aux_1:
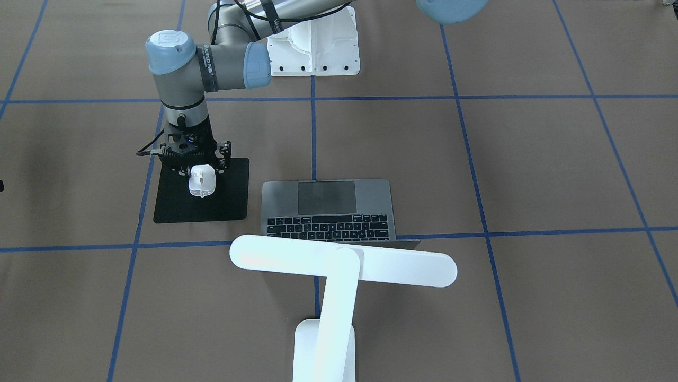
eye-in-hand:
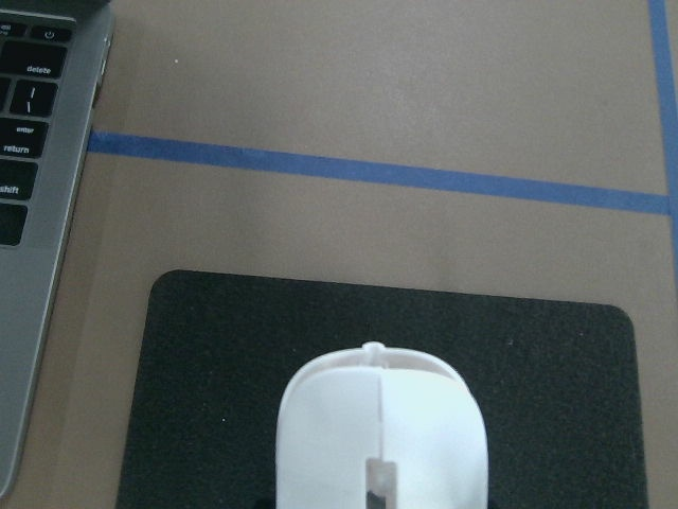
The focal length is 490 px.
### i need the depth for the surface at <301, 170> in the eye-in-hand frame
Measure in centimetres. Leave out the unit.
22.2

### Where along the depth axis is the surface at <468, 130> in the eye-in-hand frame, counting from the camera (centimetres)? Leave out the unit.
23.5

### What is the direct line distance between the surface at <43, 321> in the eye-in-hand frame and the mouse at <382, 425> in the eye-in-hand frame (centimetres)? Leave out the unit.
14.2

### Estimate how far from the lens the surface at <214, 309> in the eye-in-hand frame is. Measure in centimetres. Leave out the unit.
20.3

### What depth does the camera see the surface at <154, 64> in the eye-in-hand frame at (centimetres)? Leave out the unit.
22.7

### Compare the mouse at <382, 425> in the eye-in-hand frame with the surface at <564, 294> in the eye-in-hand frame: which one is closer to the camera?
mouse at <382, 425> in the eye-in-hand frame

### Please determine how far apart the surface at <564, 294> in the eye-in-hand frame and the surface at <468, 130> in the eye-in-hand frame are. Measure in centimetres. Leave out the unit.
8.8

